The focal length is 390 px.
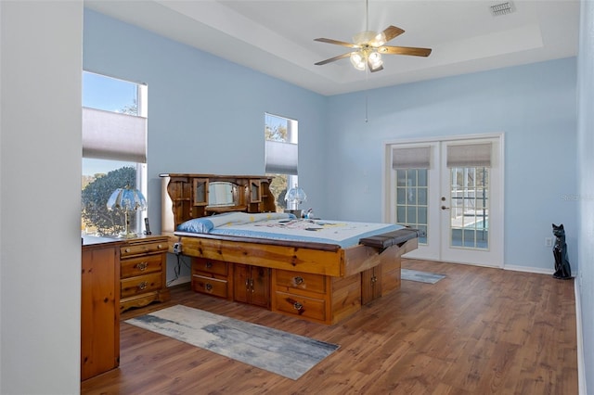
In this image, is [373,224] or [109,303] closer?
[109,303]

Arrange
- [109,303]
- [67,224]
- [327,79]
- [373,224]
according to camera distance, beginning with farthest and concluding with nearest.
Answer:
[327,79], [373,224], [109,303], [67,224]

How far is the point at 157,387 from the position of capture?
7.48ft

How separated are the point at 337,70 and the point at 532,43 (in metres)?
2.75

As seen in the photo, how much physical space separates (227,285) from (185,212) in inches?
40.0

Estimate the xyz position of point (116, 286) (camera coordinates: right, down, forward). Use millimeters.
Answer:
(-1178, 578, 2543)

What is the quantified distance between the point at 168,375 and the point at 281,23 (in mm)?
4107

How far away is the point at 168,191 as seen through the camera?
4.30 metres

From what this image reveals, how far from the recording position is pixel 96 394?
2191mm

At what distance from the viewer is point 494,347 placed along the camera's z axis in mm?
2857

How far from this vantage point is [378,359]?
266 cm

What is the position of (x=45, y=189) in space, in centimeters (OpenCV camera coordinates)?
(-58, -2, 90)

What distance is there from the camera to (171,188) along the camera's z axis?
14.1 ft

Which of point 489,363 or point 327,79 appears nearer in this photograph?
point 489,363

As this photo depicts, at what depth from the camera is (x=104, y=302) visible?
2455mm

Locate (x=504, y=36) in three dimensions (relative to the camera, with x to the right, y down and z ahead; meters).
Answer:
(2.69, -2.09, 5.05)

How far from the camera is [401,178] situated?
21.8 ft

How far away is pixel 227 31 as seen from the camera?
4.39 metres

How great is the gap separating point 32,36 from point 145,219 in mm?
3538

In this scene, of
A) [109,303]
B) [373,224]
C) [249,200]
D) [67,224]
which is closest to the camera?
[67,224]

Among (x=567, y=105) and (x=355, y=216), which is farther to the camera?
(x=355, y=216)

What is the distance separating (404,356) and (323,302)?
2.80 feet

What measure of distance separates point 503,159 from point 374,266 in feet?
10.2
